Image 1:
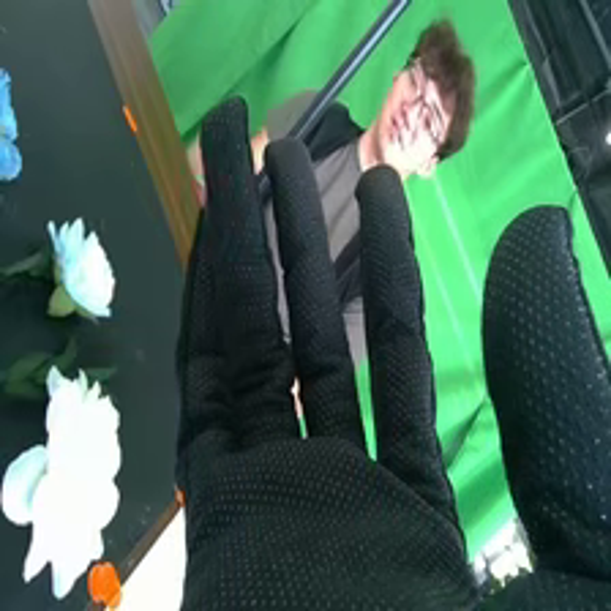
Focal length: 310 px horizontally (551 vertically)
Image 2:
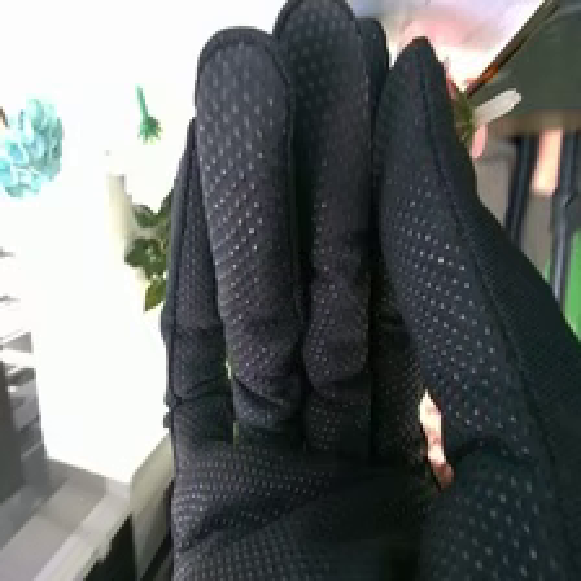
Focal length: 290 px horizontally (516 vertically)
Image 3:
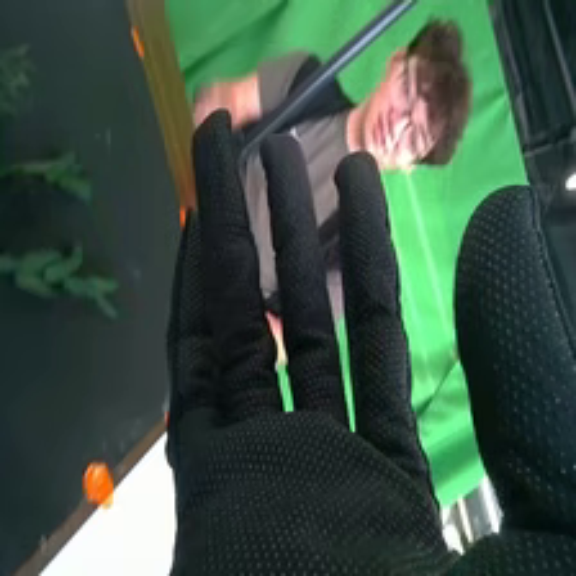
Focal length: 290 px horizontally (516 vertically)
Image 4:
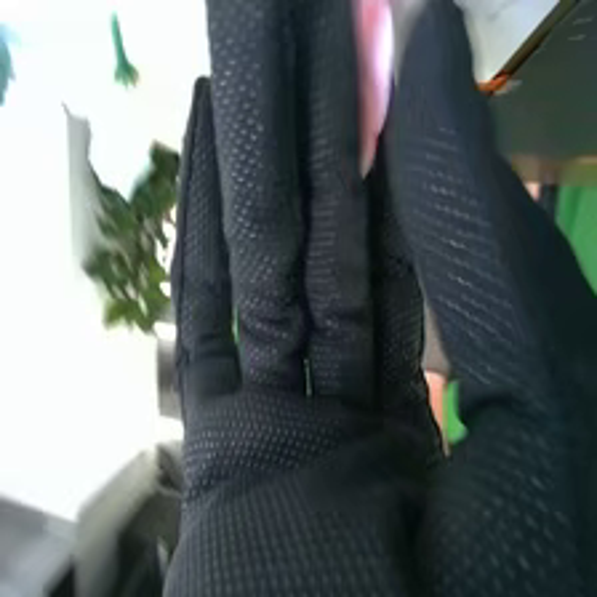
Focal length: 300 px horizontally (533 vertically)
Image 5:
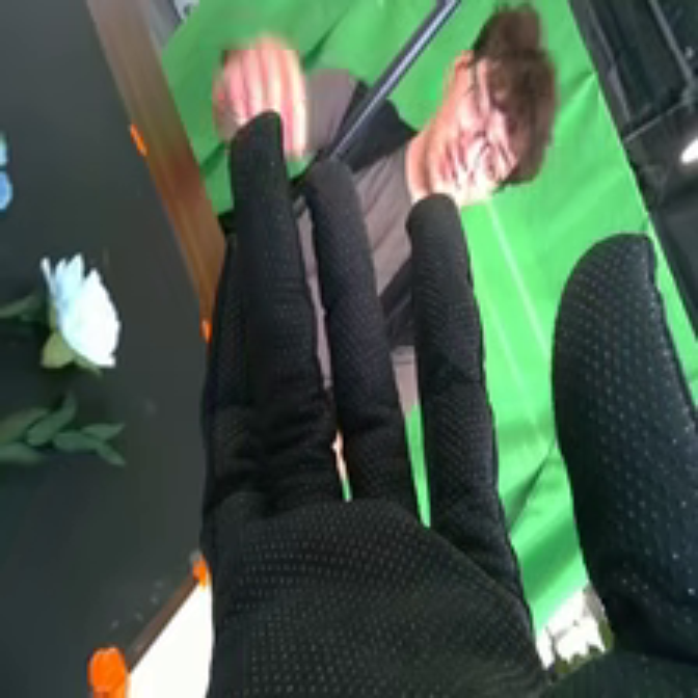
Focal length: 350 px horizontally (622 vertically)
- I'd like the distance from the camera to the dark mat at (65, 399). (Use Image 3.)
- Roughly 18.9 cm.
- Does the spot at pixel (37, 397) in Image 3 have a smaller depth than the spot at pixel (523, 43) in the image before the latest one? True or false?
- False.
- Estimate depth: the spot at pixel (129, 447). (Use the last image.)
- Roughly 25.7 cm.
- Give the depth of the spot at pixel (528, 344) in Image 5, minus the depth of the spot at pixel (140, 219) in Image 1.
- 106.6 cm.
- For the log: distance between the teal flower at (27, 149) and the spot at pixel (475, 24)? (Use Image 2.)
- Roughly 22.2 cm.
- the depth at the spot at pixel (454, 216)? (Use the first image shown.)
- Roughly 137.2 cm.
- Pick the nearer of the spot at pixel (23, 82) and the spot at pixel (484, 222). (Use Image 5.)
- The spot at pixel (23, 82).
